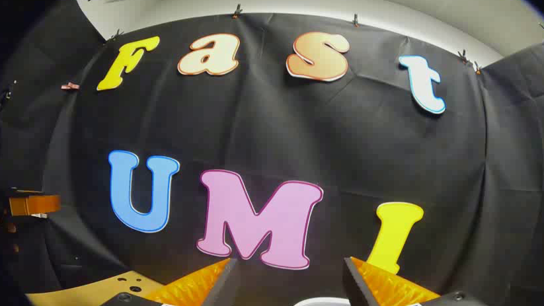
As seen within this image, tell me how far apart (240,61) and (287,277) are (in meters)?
0.790

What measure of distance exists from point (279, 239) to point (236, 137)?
354 mm

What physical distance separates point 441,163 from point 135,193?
0.952m

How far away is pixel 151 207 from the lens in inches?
21.47

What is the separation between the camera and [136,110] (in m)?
0.551

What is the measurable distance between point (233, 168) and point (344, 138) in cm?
32.2

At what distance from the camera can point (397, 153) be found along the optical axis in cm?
52.7

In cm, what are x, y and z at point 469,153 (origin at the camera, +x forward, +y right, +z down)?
(48.5, 66.9, -1.8)

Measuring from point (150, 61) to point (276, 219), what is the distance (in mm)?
720

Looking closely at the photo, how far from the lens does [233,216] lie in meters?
0.578

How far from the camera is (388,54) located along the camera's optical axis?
0.559 m

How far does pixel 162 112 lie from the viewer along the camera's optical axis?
58.4 cm

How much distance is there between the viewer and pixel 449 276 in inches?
17.78

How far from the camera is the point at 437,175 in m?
0.502

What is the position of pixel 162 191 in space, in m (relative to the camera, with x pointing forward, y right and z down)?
(0.558, -0.328, 0.123)

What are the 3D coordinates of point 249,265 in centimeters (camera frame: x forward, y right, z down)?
(55.8, -7.6, 38.5)

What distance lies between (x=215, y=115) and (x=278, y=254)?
50.8 cm

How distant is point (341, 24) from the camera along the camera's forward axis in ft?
1.934
